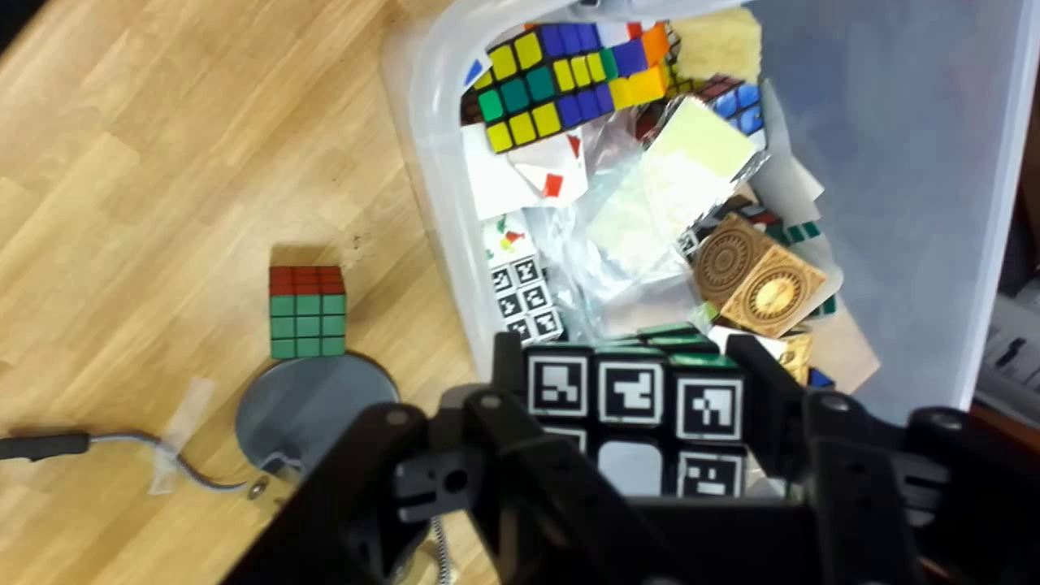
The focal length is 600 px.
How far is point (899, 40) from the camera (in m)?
0.350
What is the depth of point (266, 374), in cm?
52.2
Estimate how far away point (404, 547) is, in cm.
11.5
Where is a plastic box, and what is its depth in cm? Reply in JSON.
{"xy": [900, 74], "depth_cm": 35.7}
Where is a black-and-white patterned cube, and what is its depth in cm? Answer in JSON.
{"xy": [709, 472], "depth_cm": 13.9}
